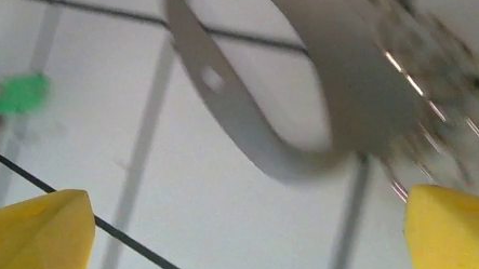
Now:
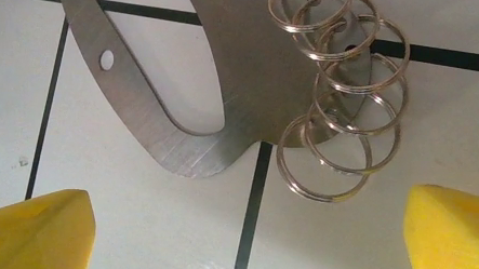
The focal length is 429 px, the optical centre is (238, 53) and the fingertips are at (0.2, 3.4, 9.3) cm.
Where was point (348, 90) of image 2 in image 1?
[447, 115]
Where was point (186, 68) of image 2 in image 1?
[289, 88]
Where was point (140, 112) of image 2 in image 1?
[241, 122]
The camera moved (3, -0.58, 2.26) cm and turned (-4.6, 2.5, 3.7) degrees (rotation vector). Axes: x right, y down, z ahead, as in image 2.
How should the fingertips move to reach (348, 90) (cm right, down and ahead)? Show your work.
Same point in image 1: (447, 115)
Lens distortion: small
With the camera's turn undone = (447, 115) rotated by (4.6, -2.5, -3.7) degrees = (425, 67)
Disparity in x = 425 − 348 = 77 px
Pixels from centre = 425 − 238 = 187 px
Depth = (focal length × move right − pixels from centre × move ahead) / disparity = (429 × 3 − 187 × 2.26) / 77 = (1287 − 422.62) / 77 = 864.38 / 77 = 11.2 cm
Right of the camera = (x − centre x) × depth / focal length = (348 − 238) × 11.2 / 429 = 2.9 cm
Down from the camera = (y − centre y) × depth / focal length = (90 − 53) × 11.2 / 429 = 1.0 cm
From the fingertips = (right, down, depth) − fingertips = (2.9, 1.0, 11.2) − (0.2, 3.4, 9.3) = (2.7, -2.4, 1.9) cm
Would closing now pinch that exact spot? no
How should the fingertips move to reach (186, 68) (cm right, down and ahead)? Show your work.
Same point in image 1: (289, 88)
Lens distortion: small
With the camera's turn undone = (289, 88) rotated by (4.6, -2.5, -3.7) degrees = (271, 51)
Disparity in x = 271 − 186 = 85 px
Pixels from centre = 271 − 238 = 33 px
Depth = (focal length × move right − pixels from centre × move ahead) / disparity = (429 × 3 − 33 × 2.26) / 85 = (1287 − 74.58) / 85 = 1212.42 / 85 = 14.3 cm
Right of the camera = (x − centre x) × depth / focal length = (186 − 238) × 14.3 / 429 = -1.7 cm
Down from the camera = (y − centre y) × depth / focal length = (68 − 53) × 14.3 / 429 = 0.5 cm
From the fingertips = (right, down, depth) − fingertips = (-1.7, 0.5, 14.3) − (0.2, 3.4, 9.3) = (-1.9, -2.9, 5.0) cm
Would closing now pinch that exact spot? no
